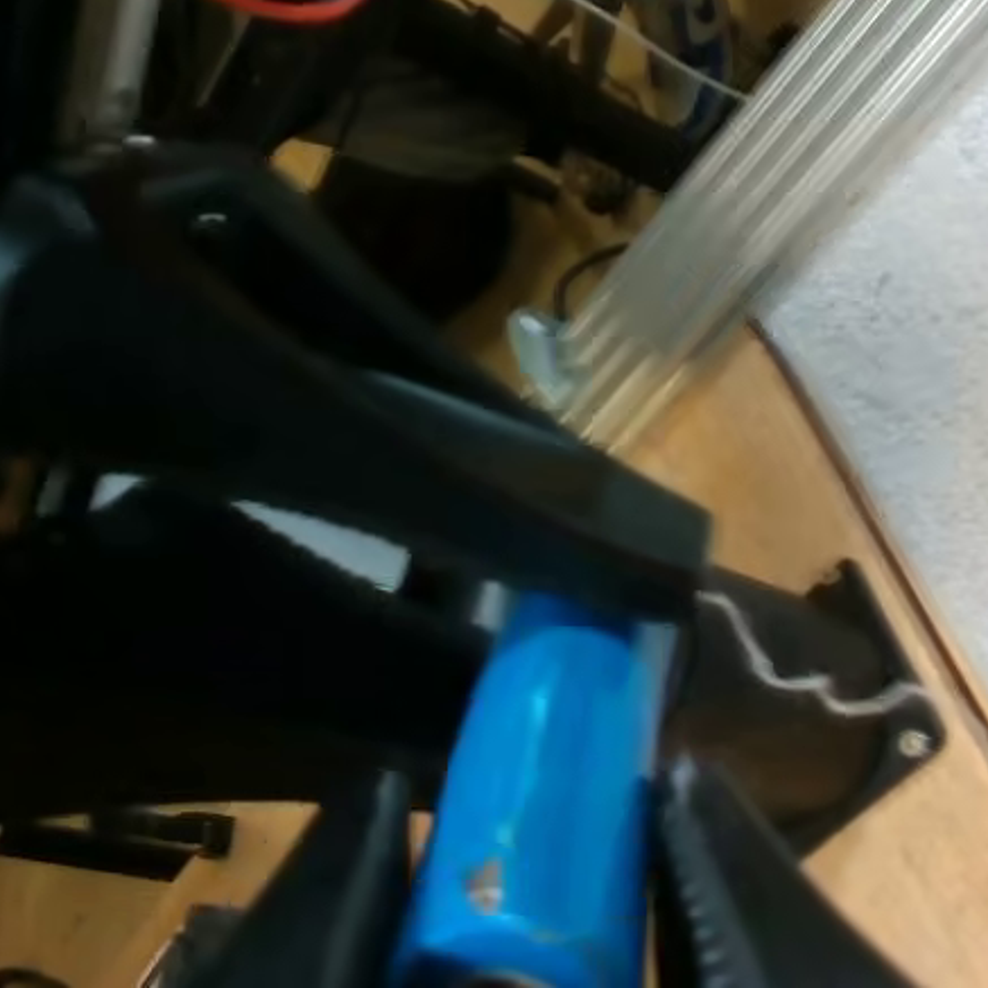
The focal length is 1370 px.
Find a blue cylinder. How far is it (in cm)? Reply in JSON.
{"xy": [539, 808], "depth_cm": 9.5}
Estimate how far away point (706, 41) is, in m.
1.56
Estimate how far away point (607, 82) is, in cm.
164.8
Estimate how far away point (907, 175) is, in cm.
49.6
